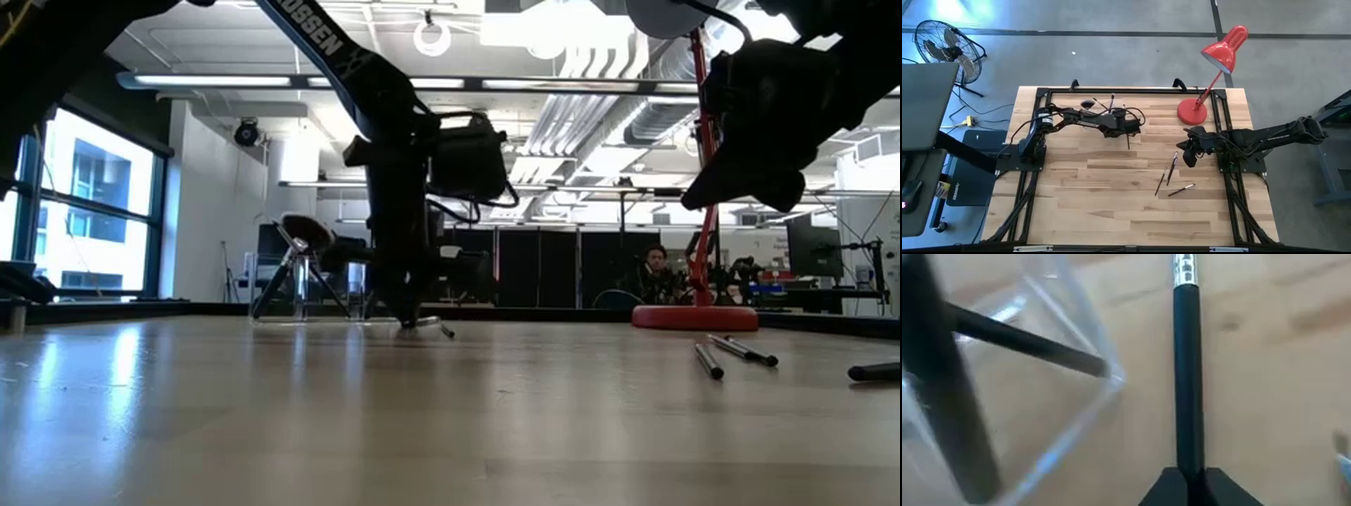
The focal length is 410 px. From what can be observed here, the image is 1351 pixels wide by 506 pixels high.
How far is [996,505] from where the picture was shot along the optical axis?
0.10 meters

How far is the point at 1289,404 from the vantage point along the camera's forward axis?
9.3cm

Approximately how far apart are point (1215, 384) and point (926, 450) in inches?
3.02

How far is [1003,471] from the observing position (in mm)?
103

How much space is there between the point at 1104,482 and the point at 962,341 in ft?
0.17

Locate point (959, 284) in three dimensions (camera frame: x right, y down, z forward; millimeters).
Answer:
(-45, -26, 118)

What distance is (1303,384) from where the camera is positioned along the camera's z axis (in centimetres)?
9.3

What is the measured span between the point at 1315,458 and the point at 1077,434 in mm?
56

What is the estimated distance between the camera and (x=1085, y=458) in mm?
99

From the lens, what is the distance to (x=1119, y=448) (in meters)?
0.10

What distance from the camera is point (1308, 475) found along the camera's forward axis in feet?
0.29

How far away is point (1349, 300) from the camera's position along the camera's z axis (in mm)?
96

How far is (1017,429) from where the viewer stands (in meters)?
0.10

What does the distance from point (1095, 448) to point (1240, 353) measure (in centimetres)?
4.2

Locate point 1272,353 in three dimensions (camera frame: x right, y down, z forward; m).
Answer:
(0.035, -0.006, 0.097)

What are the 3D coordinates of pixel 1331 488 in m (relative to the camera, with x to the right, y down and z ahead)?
(0.046, 0.024, 0.086)

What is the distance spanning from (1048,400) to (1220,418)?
0.140ft
